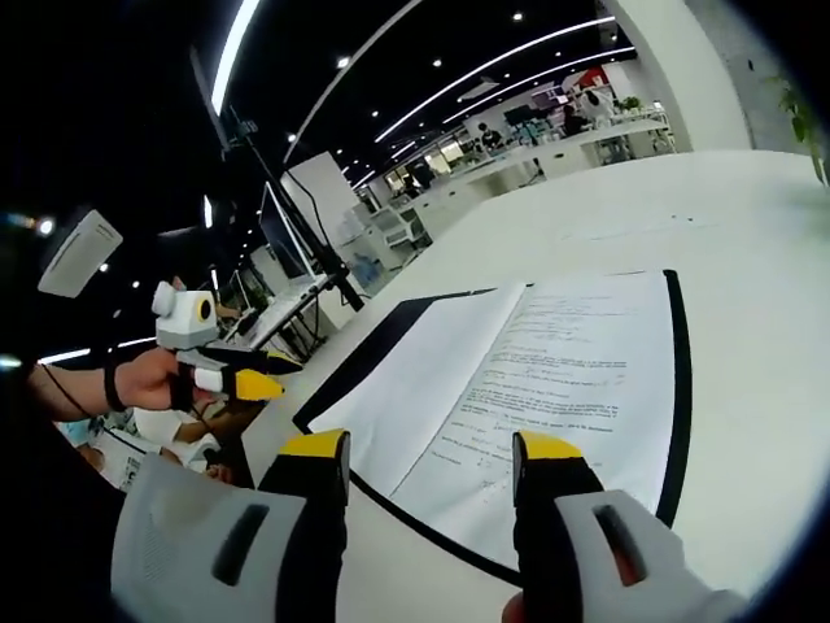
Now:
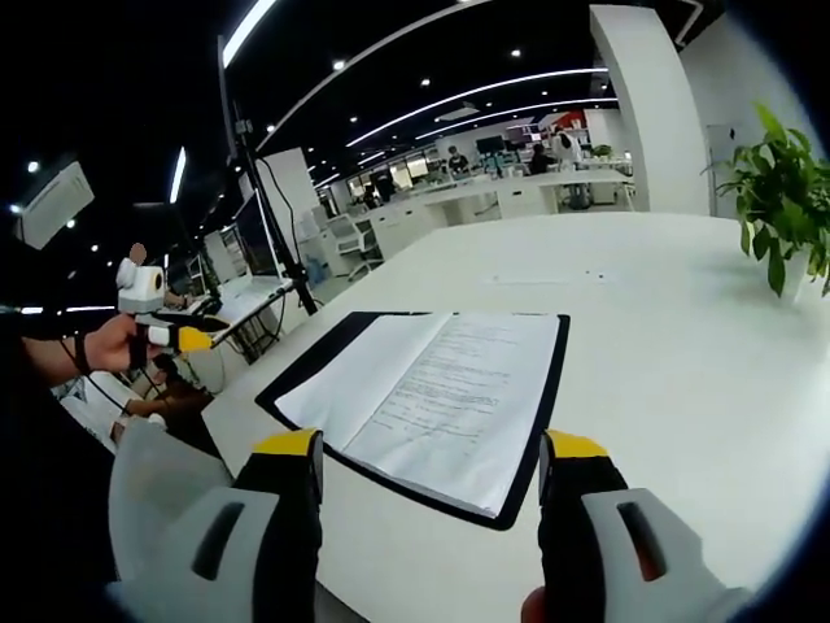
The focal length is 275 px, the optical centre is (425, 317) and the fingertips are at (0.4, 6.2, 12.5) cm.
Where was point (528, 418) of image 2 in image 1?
[665, 427]
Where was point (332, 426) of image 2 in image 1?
[378, 457]
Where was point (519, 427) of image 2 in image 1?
[655, 447]
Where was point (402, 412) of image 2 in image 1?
[474, 437]
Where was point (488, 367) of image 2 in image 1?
[591, 356]
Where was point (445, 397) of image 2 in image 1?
[536, 409]
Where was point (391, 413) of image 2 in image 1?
[457, 440]
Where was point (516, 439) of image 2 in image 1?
[656, 464]
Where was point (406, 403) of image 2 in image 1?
[479, 422]
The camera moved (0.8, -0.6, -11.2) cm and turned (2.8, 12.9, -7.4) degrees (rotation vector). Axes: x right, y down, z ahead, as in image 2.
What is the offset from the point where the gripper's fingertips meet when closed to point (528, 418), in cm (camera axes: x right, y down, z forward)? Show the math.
Match in image 1: (665, 427)
Lens distortion: too large to triangulate
Estimated depth: about 25.1 cm
Right of the camera: about 10.4 cm
Down from the camera: about 10.2 cm
From the fingertips = (right, down, depth) - fingertips = (10.4, 10.2, 25.1) - (0.4, 6.2, 12.5) = (10.0, 4.0, 12.6) cm
Between the fingers? no
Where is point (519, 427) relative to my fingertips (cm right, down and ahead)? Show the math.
Match in image 1: (655, 447)
Lens distortion: too large to triangulate
Estimated depth: about 24.4 cm
Right of the camera: about 9.2 cm
Down from the camera: about 10.8 cm
From the fingertips = (right, down, depth) - fingertips = (9.2, 10.8, 24.4) - (0.4, 6.2, 12.5) = (8.8, 4.6, 11.9) cm
Between the fingers? no
